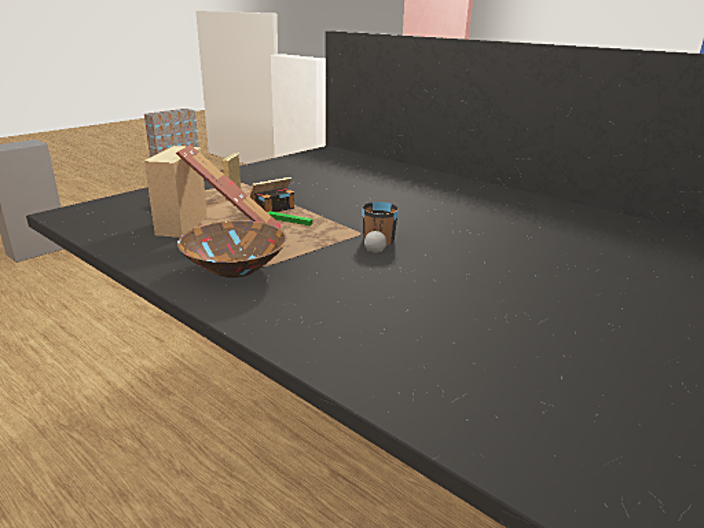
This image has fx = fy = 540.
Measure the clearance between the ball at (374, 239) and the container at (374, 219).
1 centimeter
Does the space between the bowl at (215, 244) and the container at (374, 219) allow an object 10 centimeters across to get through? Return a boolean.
true
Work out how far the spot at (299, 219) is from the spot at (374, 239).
22 centimeters
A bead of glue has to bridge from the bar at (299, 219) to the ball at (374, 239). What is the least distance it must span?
17 centimeters
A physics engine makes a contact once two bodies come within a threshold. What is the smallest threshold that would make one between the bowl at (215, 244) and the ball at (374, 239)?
16 centimeters
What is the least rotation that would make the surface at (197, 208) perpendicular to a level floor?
0°
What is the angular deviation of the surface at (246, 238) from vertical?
46°
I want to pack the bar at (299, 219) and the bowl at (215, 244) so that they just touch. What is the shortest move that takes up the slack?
16 centimeters
